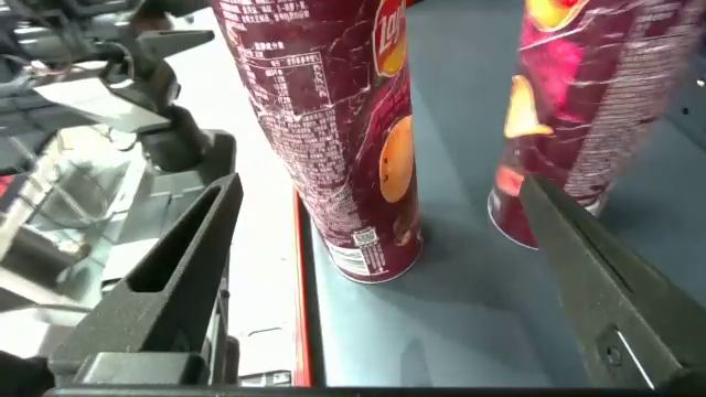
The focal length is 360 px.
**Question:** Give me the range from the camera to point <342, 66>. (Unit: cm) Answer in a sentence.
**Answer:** Point <342, 66> sits 11.9 cm from the camera.

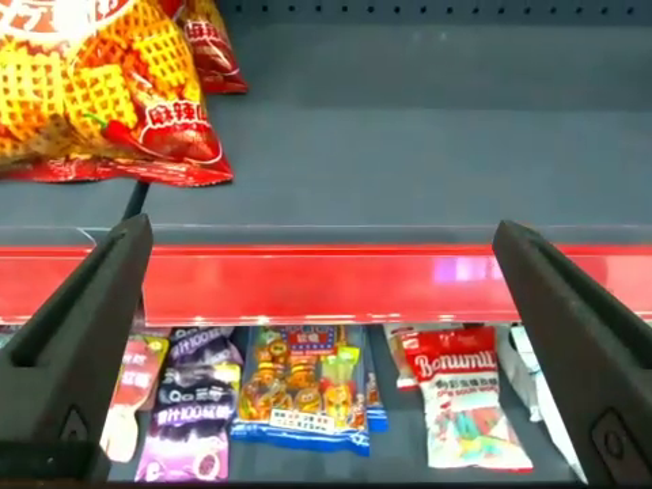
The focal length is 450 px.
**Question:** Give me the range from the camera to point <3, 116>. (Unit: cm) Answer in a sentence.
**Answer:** Point <3, 116> sits 18.5 cm from the camera.

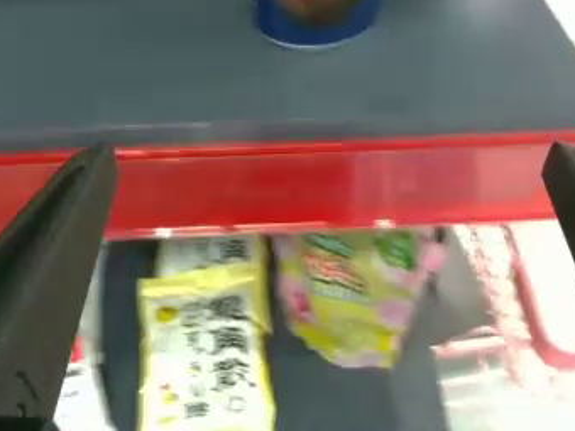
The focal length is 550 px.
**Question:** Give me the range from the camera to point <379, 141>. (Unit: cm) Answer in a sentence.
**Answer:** Point <379, 141> sits 21.5 cm from the camera.

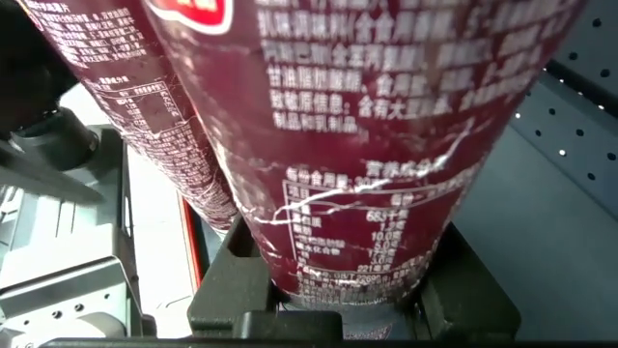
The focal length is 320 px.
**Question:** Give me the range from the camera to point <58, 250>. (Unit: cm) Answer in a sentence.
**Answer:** Point <58, 250> sits 40.4 cm from the camera.

